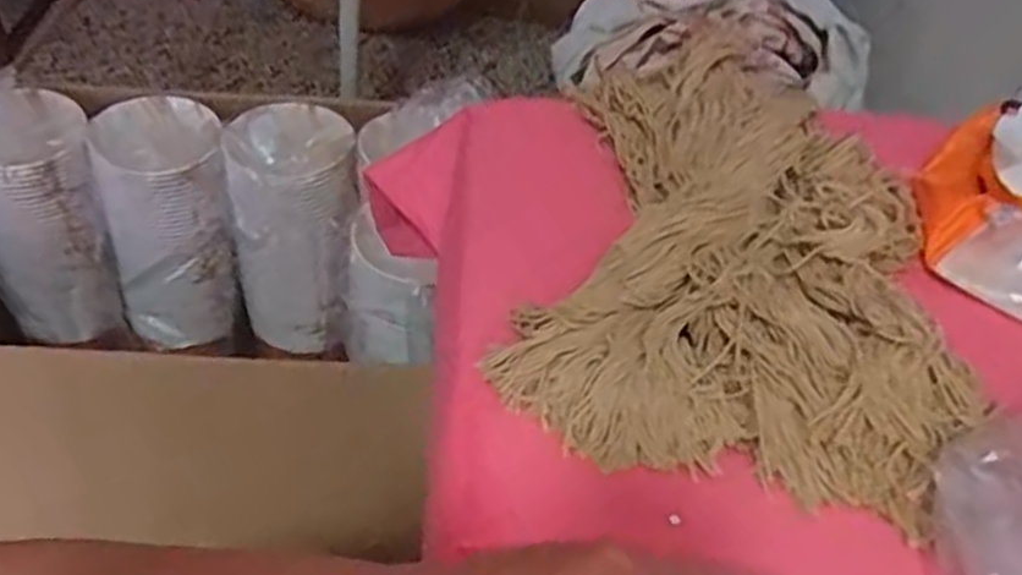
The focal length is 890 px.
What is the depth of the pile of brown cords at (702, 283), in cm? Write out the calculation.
Endpoints: (478, 364), (930, 523)
Physical size ≈ 27.4 cm
Apparent size = √((930 − 478)² + (523 − 364)²) = 479 px
Distance from the camera = focal length × physical size ÷ apparent size = 890 × 27.4 ÷ 479 = 50.9 cm
